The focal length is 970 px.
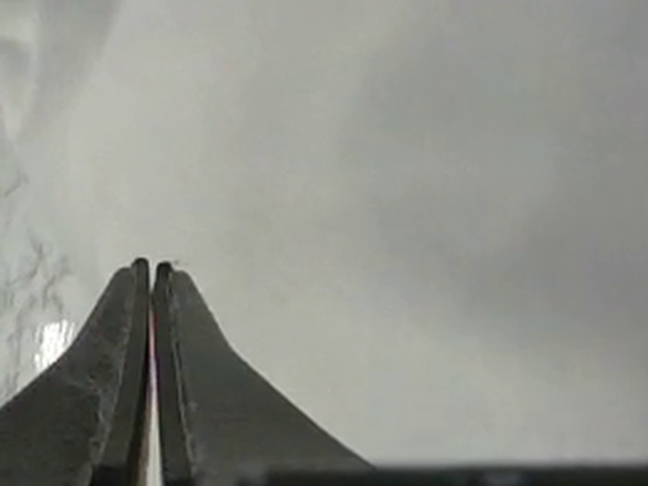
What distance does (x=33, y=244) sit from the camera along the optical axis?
0.33 m

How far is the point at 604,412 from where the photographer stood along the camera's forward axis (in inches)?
8.06

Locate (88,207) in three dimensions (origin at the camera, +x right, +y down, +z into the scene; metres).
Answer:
(-0.075, -0.011, 0.303)

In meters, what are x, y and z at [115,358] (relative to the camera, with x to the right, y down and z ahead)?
(-0.022, 0.012, 0.104)

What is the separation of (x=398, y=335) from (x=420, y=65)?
63 millimetres

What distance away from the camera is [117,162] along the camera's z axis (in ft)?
0.95

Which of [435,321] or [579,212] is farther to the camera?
[435,321]

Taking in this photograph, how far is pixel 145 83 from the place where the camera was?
0.28 metres

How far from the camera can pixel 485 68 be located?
8.25 inches

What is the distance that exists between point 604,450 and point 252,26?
0.13 metres

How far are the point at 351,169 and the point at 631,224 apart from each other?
67 mm

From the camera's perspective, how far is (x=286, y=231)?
0.822 feet

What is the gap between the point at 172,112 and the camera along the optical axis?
0.893ft

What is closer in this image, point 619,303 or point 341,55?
point 619,303

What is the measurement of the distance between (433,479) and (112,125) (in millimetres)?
266

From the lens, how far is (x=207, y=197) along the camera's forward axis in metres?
0.27

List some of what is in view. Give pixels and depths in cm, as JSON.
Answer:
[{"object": "cream-white cloth t-shirt", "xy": [492, 55], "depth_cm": 20.8}]
